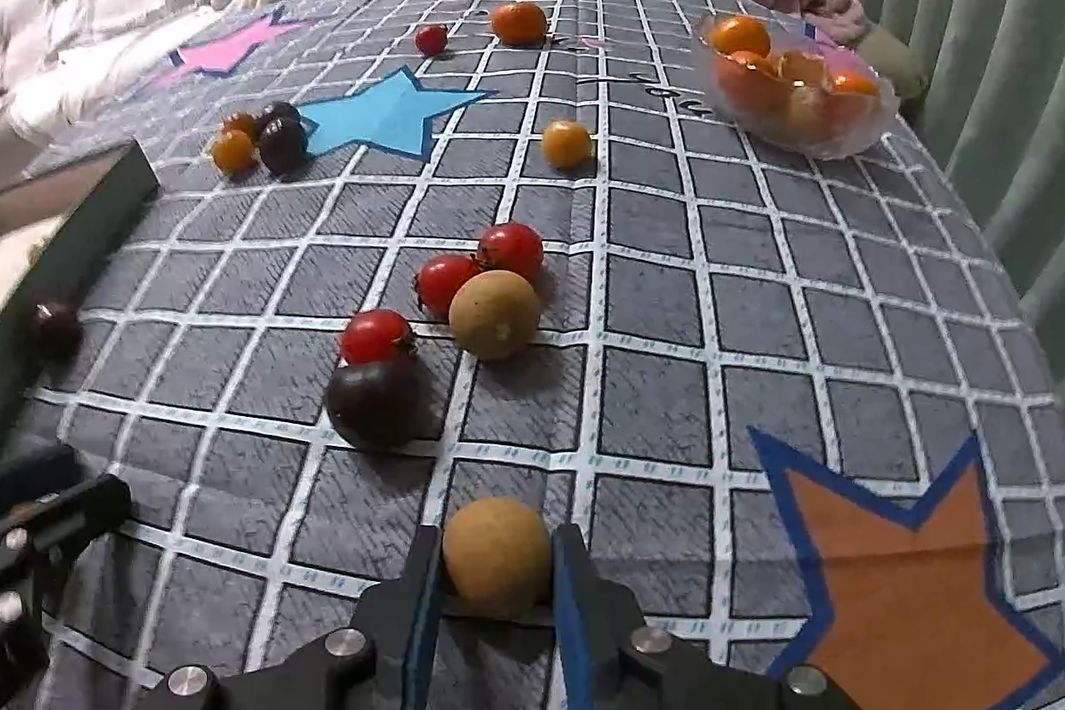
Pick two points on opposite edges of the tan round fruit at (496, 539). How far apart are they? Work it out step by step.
Physical size ≈ 2.7 cm
Edge pixels: (496, 497), (496, 615)
Size in the image = 615 − 497 = 118 px
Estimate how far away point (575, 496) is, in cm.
13.5
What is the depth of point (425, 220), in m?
0.199
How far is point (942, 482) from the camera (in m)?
0.127
